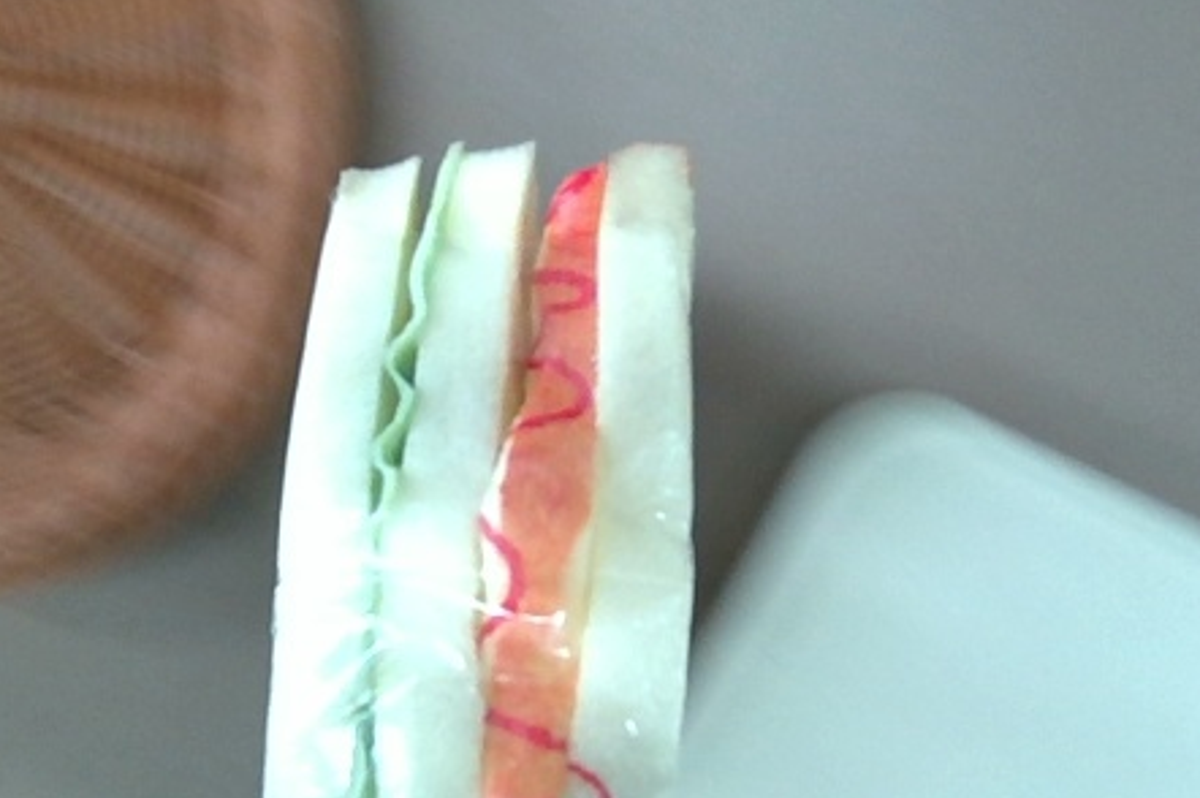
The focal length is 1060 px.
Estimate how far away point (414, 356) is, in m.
0.12
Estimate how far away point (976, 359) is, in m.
0.30
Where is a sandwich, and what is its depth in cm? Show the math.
Pixel: (481, 609)
Opposite edges: (274, 617), (686, 643)
Size in the image = √((686 - 274)² + (643 - 617)²) = 413 px
Actual size ≈ 4.5 cm
Depth = focal length × actual size / size in the image = 1060 × 4.5 / 413 = 11.5 cm
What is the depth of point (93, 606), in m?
0.36
